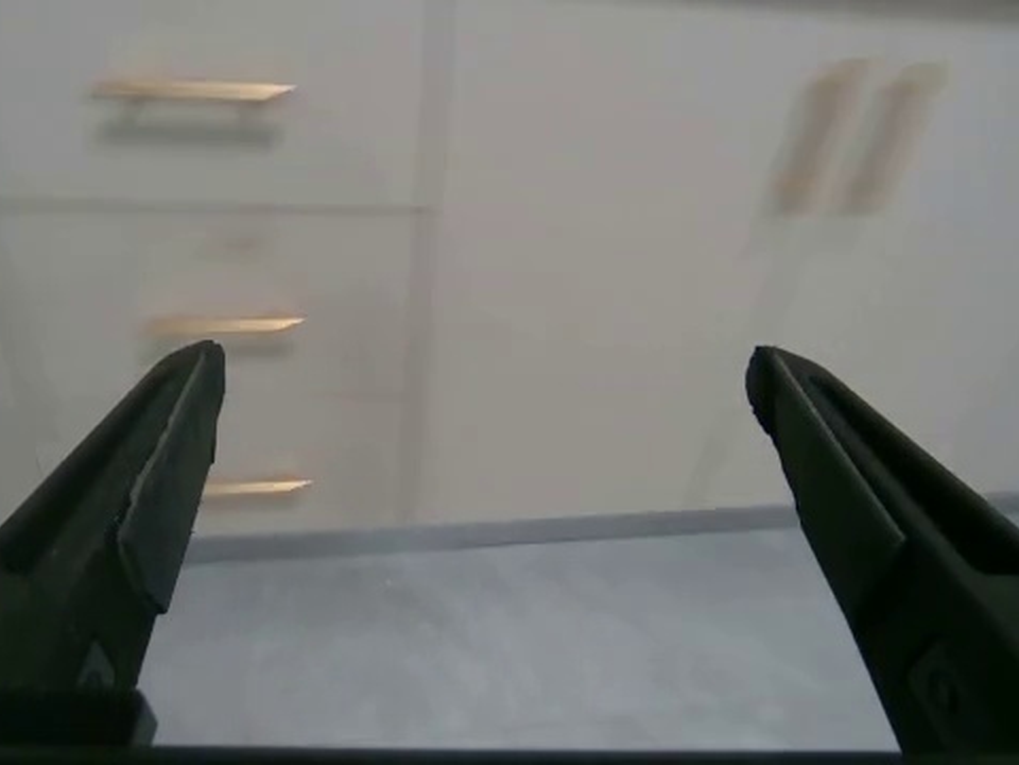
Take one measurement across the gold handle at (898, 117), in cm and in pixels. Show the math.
Real size: about 16.7 cm
Endpoints: (859, 212), (921, 63)
Size in the image = sqrt((921 - 859)^2 + (212 - 63)^2) = 161 px
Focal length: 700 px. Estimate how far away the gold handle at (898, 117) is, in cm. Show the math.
Depth = focal length * real size / size in the image = 700 * 16.7 / 161 = 72.6 cm
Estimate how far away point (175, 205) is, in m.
0.68
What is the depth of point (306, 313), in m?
0.79
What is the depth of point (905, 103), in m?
0.71
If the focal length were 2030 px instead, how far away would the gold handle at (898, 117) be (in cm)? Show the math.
Depth = focal length * real size / size in the image = 2030 * 16.7 / 161 = 210.6 cm
